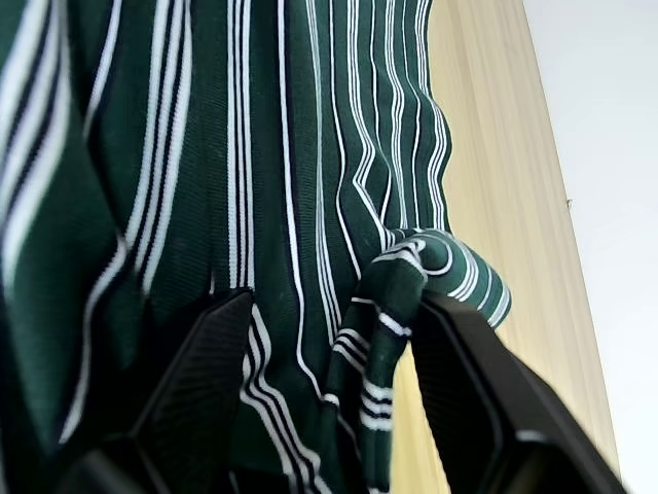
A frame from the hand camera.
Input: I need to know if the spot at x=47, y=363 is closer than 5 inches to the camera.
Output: Yes.
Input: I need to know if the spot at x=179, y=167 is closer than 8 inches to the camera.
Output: Yes.
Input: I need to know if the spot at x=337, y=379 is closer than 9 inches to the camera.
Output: Yes.
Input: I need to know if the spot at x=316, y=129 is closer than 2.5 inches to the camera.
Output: No.
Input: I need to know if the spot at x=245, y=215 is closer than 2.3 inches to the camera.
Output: No.
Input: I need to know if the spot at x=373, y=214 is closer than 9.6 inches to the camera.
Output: Yes.
